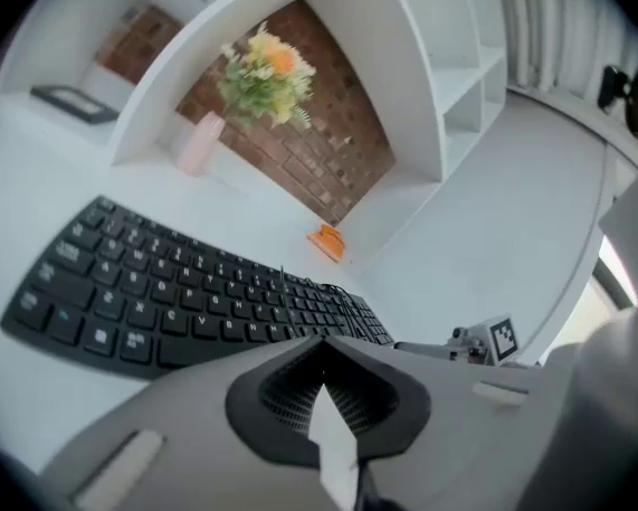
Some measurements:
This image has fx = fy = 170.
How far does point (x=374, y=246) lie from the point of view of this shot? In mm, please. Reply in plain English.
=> The range from the camera to point (x=374, y=246) is 641mm.
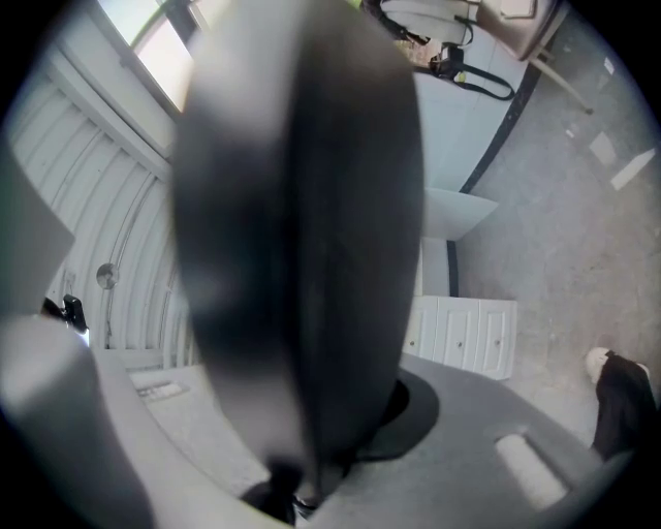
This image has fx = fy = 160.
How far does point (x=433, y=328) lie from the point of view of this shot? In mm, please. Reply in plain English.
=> The range from the camera to point (x=433, y=328) is 551mm.
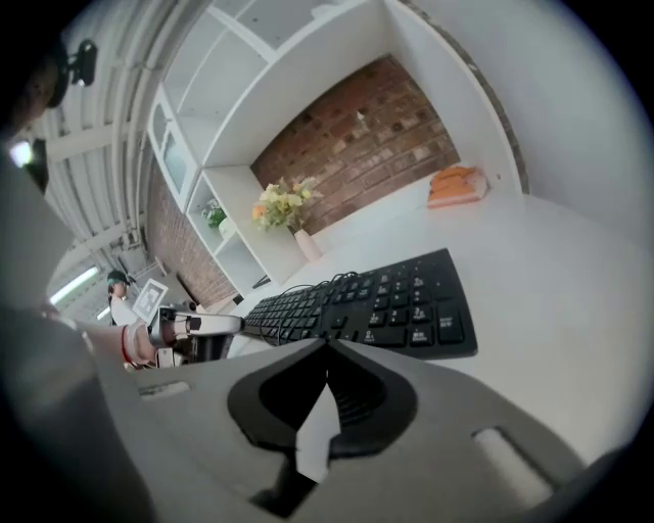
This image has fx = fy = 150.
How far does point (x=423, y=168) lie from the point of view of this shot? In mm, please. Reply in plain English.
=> The range from the camera to point (x=423, y=168) is 473mm.
